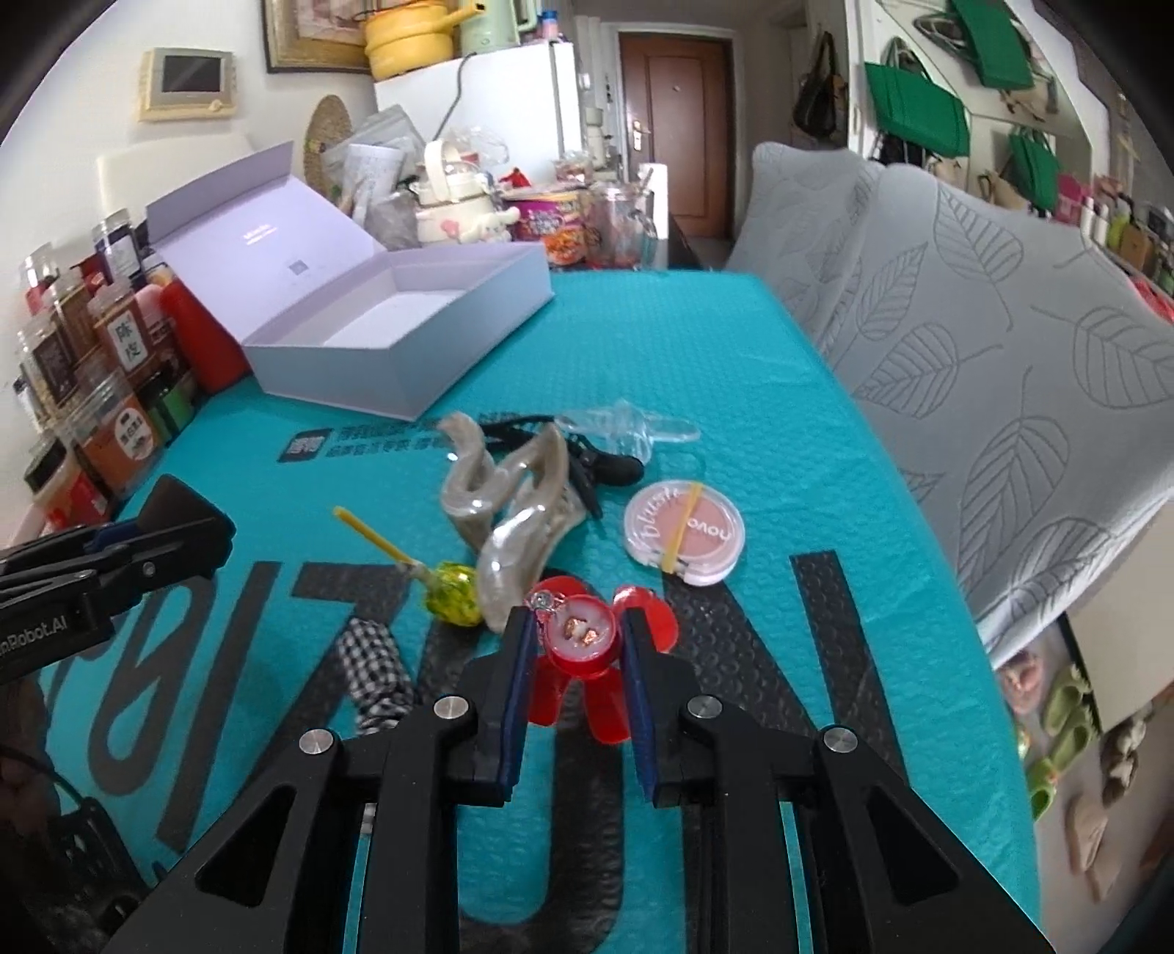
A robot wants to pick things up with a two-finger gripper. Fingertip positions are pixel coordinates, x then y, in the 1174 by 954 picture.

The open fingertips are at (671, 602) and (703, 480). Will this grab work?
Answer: Yes

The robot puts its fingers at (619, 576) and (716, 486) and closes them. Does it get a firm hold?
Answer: Yes

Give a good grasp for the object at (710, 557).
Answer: [[621, 505], [755, 554]]

